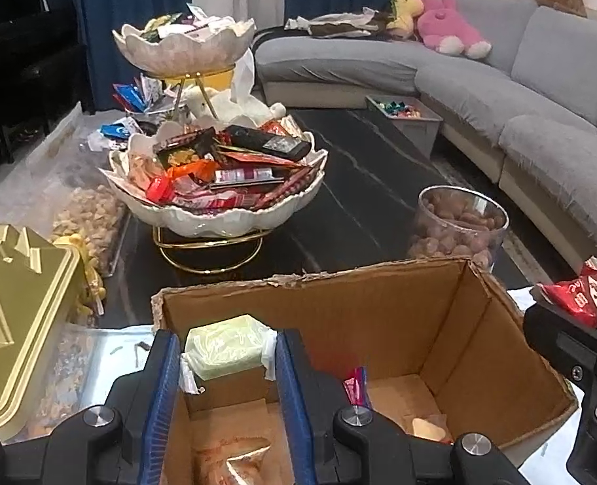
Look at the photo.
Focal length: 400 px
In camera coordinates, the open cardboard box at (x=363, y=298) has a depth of 11.1 in.
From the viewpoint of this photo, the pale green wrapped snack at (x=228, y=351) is 4.6 in away.
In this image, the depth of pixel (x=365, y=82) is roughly 69.6 in.
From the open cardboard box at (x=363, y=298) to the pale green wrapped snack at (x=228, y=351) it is 7.0 in.
